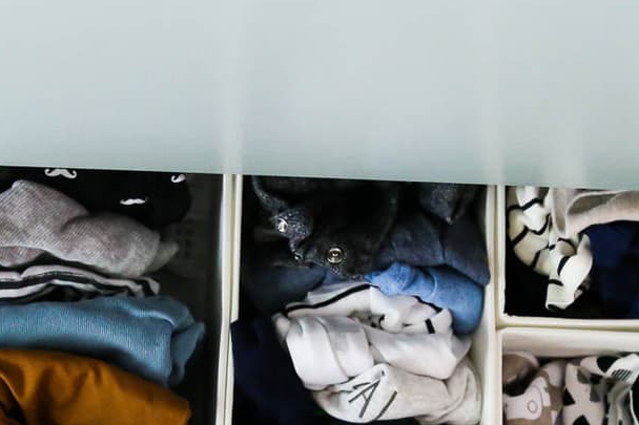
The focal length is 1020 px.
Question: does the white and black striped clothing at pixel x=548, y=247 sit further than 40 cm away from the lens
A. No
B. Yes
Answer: B. Yes

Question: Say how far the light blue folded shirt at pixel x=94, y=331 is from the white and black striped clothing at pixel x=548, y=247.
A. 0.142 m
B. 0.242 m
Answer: B. 0.242 m

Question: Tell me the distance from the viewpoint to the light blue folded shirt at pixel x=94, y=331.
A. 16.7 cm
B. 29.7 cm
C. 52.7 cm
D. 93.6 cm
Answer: C. 52.7 cm

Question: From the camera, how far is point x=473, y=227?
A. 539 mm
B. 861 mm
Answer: A. 539 mm

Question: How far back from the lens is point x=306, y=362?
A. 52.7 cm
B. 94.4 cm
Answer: A. 52.7 cm

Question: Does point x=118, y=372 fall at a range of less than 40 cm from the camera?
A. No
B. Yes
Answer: A. No

